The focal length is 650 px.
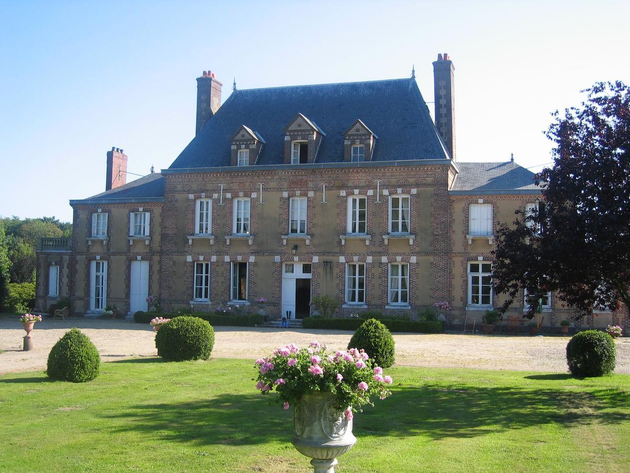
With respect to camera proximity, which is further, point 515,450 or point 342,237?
point 342,237

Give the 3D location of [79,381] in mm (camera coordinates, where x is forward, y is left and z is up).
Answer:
(13117, 4784, -2943)

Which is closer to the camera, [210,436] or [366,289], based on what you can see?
[210,436]

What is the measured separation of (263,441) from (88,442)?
2.31 m

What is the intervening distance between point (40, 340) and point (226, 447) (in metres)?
15.3

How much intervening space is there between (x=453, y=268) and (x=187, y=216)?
42.6ft

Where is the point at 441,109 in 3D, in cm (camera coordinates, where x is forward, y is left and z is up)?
(3088, -602, 608)

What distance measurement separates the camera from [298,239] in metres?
30.1

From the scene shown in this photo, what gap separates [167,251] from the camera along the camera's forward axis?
31797mm

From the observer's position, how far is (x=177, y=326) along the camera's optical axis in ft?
53.5

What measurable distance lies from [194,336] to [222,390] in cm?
404

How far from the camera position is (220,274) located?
31.0 m

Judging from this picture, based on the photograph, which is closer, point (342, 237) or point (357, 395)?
point (357, 395)

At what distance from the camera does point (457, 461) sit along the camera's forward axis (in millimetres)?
7887

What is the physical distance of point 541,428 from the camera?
9.61m

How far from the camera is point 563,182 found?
494 inches

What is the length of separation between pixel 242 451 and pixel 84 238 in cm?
2821

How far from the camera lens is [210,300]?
3097cm

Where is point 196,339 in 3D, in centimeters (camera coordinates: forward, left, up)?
(1627, 298, -258)

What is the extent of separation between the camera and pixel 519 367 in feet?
53.8

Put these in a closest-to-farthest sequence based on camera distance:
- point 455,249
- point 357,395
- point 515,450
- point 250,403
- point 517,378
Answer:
point 357,395
point 515,450
point 250,403
point 517,378
point 455,249

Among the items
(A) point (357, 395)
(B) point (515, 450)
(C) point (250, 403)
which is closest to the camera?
(A) point (357, 395)

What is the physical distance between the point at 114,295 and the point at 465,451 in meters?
27.5
